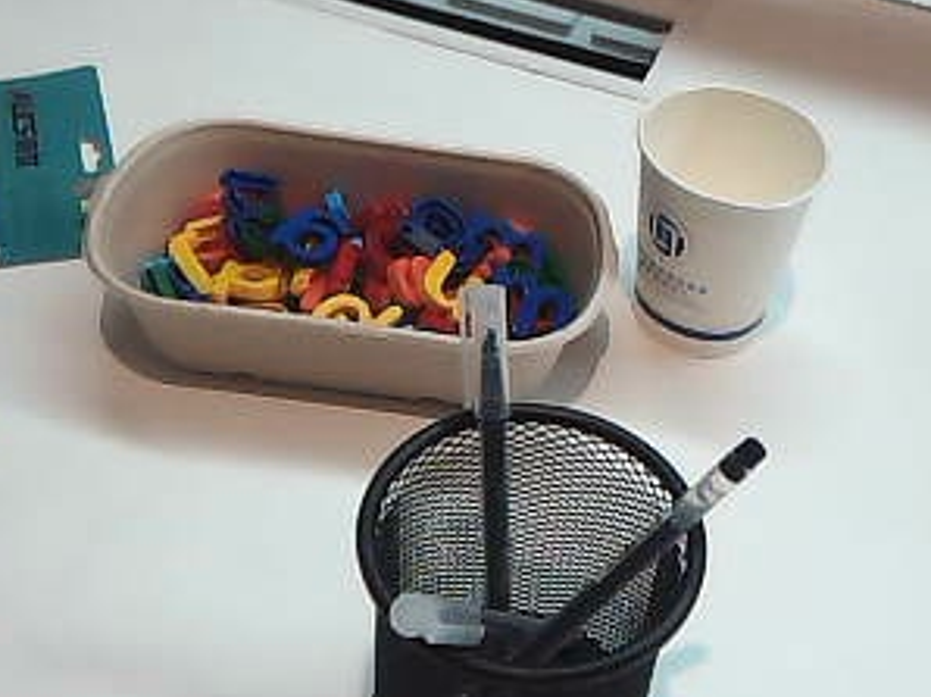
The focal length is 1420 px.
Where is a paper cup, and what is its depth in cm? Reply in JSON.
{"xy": [732, 164], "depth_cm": 55.2}
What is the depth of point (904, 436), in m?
0.543
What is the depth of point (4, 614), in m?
0.445
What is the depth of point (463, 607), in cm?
33.9
